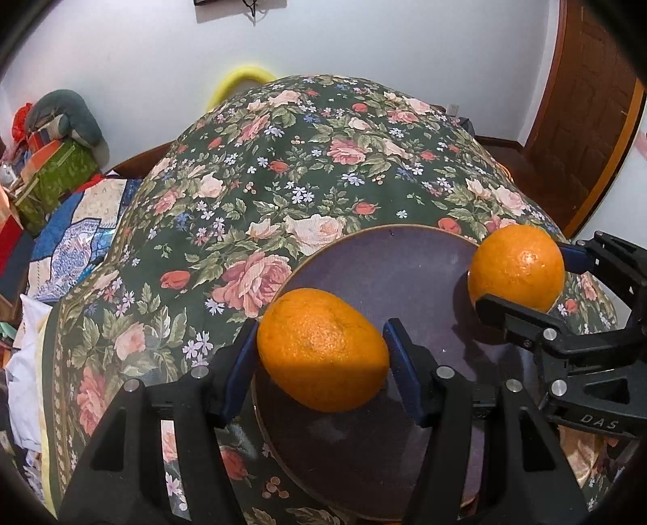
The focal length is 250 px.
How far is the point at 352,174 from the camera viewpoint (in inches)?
10.83

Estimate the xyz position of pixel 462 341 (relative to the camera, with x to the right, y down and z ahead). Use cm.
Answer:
(9.2, 5.4, 14.1)

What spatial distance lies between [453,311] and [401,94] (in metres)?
0.46

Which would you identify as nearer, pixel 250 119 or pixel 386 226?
pixel 386 226

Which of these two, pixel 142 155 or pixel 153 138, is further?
pixel 153 138

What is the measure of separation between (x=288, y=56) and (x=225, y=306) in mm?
1266

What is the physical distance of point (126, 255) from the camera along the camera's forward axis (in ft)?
0.86

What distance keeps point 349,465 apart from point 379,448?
0.064ft

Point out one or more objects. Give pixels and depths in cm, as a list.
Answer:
- flowered worktop [282, 182]: 27.8 cm
- purple plate [396, 258]: 17.0 cm

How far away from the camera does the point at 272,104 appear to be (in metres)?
0.35

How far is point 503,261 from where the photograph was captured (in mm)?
106

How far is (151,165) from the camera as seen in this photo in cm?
59.1

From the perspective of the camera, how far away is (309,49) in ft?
2.91

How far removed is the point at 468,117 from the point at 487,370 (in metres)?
1.88

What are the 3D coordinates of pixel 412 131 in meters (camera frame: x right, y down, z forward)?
(0.139, -0.203, 0.336)

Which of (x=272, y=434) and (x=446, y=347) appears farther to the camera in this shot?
(x=446, y=347)

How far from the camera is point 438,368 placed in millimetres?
75

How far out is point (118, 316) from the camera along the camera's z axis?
15.0cm
